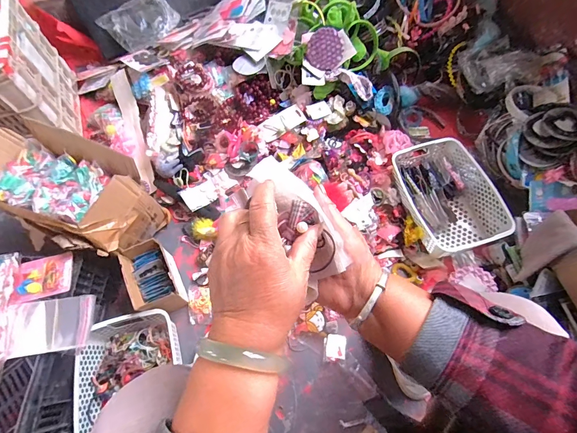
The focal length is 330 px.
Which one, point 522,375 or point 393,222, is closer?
point 522,375

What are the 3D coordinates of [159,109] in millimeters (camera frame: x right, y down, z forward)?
(-359, -300, 915)

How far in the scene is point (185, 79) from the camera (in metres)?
0.884

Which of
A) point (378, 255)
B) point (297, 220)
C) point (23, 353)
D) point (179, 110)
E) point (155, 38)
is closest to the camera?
point (297, 220)

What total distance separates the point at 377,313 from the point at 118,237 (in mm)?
575

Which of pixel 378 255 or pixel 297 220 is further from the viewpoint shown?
pixel 378 255

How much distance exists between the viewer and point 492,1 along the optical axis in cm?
103.5

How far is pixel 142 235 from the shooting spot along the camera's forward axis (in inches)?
31.22

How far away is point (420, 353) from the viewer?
27.6cm

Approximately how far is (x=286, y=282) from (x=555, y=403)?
214 mm

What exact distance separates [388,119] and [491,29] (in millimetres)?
434

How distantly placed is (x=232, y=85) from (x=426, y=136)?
602mm

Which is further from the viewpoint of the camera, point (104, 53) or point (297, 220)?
point (104, 53)

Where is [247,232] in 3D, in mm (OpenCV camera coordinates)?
(-32, 13, 258)

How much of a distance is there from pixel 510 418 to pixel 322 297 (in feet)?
0.558

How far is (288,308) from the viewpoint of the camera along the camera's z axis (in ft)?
0.816

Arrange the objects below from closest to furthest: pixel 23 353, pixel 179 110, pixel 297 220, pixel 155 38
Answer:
pixel 297 220, pixel 23 353, pixel 179 110, pixel 155 38

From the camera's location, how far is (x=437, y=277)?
77.4cm

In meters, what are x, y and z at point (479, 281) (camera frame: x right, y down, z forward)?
(0.432, 0.147, 0.743)

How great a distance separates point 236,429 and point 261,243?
0.423 feet

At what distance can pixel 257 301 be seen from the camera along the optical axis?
244mm

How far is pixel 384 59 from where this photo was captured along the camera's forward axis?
976mm

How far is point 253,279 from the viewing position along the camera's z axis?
245 millimetres
